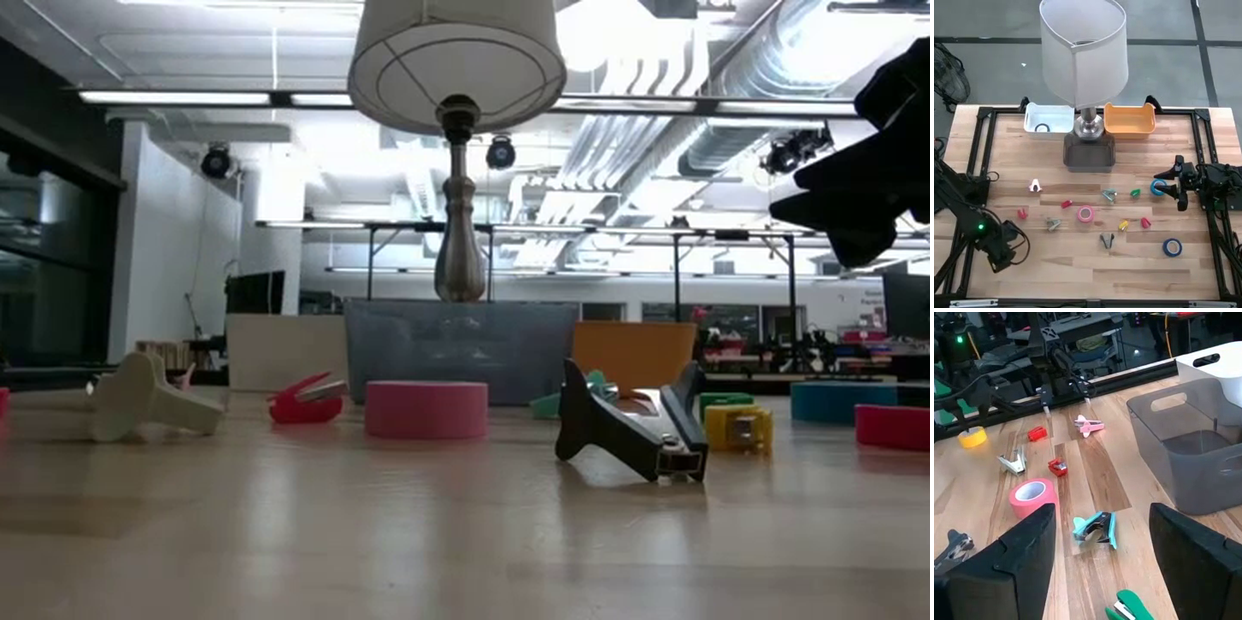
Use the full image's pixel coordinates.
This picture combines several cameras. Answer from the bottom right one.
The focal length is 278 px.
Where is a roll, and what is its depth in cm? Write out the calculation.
Pixel: (972, 438)
Endpoints: (960, 441), (985, 433)
Size in the image = sqrt((985 - 960)**2 + (441 - 433)**2) = 26 px
Physical size ~ 5.9 cm
Depth = focal length * physical size / size in the image = 278 * 5.9 / 26 = 63.1 cm
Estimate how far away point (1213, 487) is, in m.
0.274
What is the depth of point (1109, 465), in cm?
42.7
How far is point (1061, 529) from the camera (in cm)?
33.1
